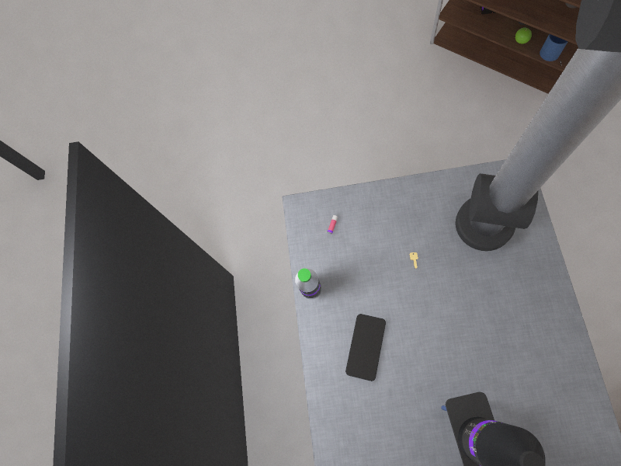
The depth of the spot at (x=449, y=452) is 103 cm.
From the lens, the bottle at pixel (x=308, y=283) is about 105 cm away.
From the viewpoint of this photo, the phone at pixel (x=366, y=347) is 111 cm away.
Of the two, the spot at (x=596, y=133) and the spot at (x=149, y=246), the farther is the spot at (x=596, y=133).
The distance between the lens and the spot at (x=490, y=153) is 211 cm.
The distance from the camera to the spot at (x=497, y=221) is 101 cm.
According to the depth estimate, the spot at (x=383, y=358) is 111 cm from the camera.
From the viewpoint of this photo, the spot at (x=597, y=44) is 50 cm away.
